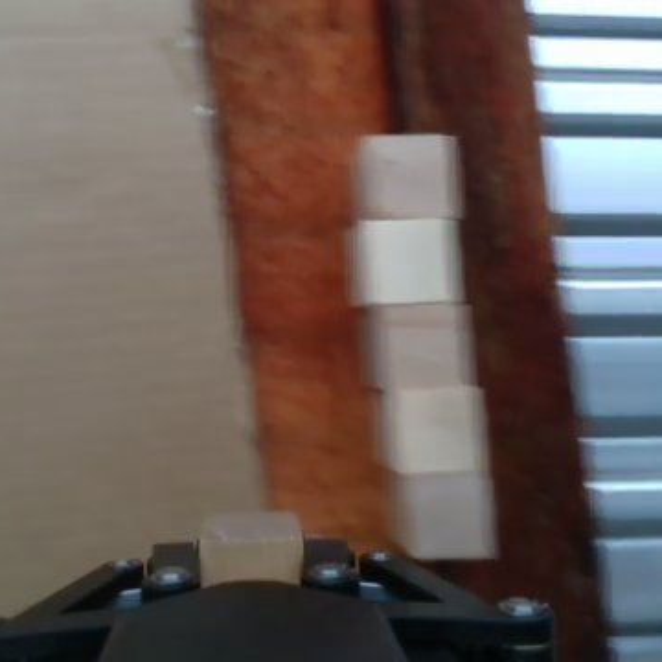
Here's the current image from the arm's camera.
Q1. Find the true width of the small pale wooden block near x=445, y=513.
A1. Close to 1.4 inches.

